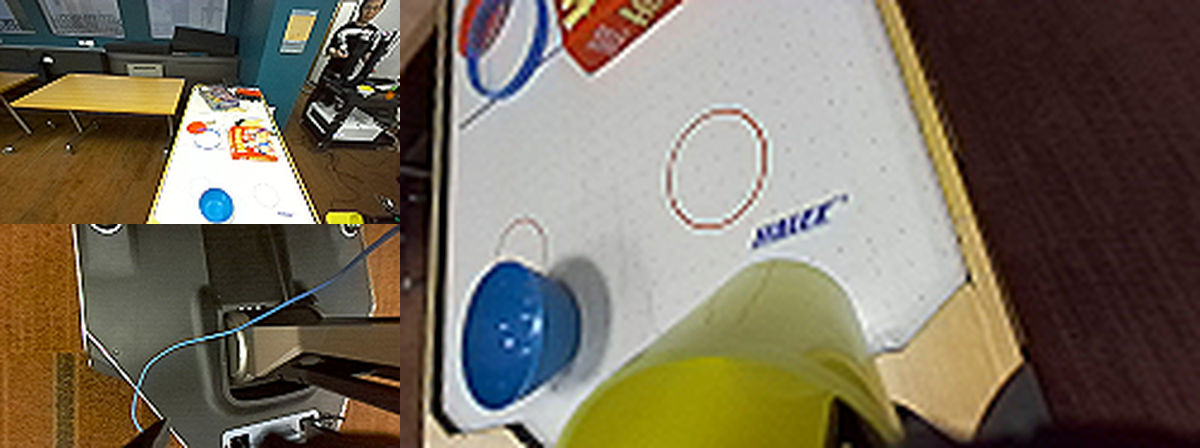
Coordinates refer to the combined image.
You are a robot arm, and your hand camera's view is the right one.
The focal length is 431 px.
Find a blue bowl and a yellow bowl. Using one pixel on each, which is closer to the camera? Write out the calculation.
Blue bowl: at (512, 335), depth ≈ 51.9 cm
Yellow bowl: at (735, 383), depth ≈ 15.4 cm
Comparison: 15.4 < 51.9
Closer to the camera: yellow bowl
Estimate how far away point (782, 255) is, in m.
0.368
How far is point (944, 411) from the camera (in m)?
0.273
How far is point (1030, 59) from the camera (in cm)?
101.3
